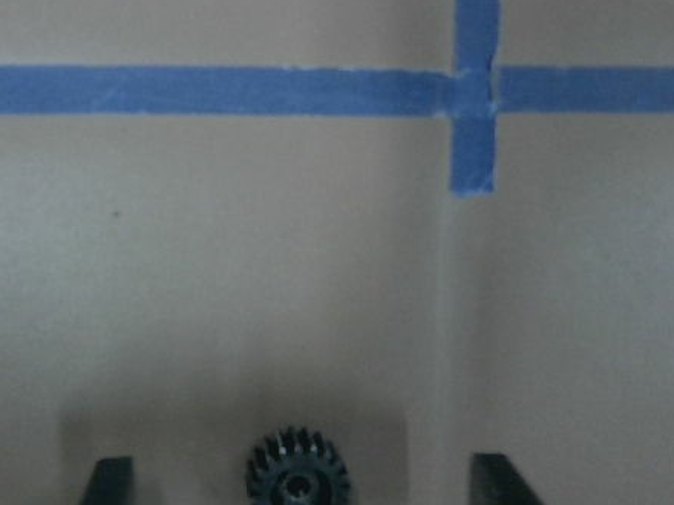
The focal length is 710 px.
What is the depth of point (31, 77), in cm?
14.5
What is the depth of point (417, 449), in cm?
16.1
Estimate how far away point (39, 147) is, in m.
0.147
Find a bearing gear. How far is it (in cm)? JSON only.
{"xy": [296, 472], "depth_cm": 15.4}
